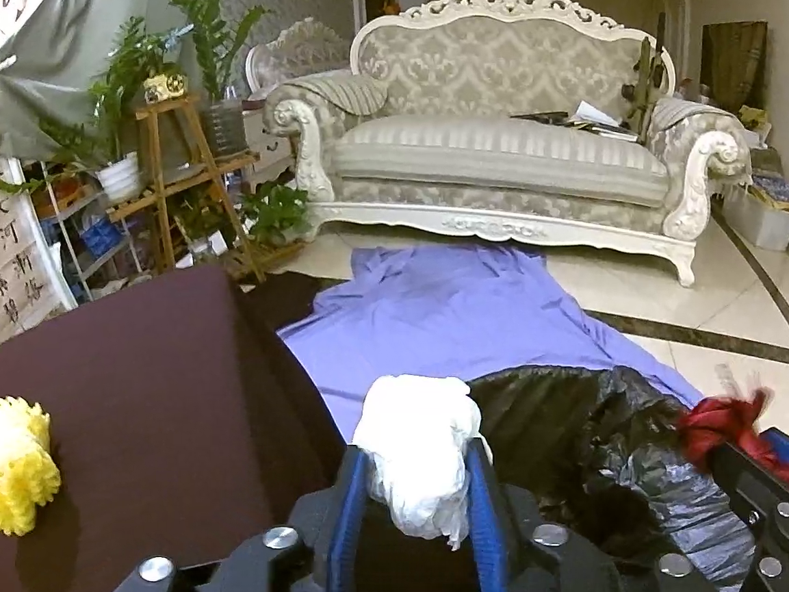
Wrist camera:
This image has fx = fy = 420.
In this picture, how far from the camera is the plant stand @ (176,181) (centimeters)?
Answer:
109.6 cm
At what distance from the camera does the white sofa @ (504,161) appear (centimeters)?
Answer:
129.9 cm
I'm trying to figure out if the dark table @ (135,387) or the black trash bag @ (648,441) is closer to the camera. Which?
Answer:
the dark table
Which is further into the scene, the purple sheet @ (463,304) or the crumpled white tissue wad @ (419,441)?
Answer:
the purple sheet
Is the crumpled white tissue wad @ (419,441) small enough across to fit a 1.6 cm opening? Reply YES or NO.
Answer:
NO
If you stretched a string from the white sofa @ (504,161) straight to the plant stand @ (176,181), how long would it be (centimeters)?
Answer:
108.7 cm
